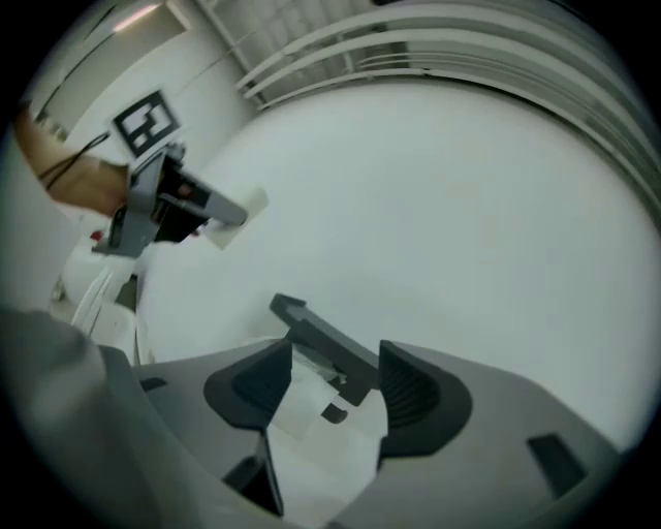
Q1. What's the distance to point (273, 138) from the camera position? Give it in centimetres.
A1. Roughly 68.3 cm from the viewpoint.

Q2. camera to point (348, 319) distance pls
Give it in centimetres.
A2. Its depth is about 24.4 cm.

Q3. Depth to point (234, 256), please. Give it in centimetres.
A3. It's 40.0 cm away.

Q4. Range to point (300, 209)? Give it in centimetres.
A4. 39.0 cm or so.

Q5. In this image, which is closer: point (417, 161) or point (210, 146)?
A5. Pretty sure it's point (417, 161).

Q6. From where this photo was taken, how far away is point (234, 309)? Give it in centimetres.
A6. 32.5 cm or so.

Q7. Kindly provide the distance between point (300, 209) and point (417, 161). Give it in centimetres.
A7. It comes to 32.9 cm.

